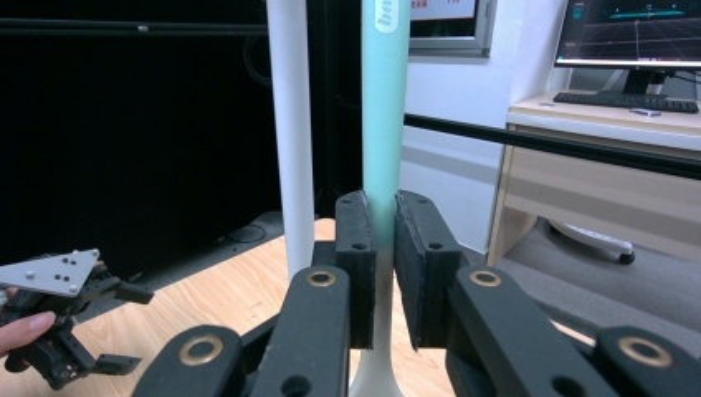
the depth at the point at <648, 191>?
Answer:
1.15 meters
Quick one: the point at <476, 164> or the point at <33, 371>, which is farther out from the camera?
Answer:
The point at <476, 164>
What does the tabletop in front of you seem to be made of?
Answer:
Wood, or a wood-look laminate
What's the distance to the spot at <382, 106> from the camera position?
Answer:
0.09 meters
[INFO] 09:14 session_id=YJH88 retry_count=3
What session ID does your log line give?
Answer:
The session ID is YJH88.
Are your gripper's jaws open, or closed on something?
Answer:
Closed on something
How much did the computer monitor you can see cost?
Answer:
Can't tell from the photo
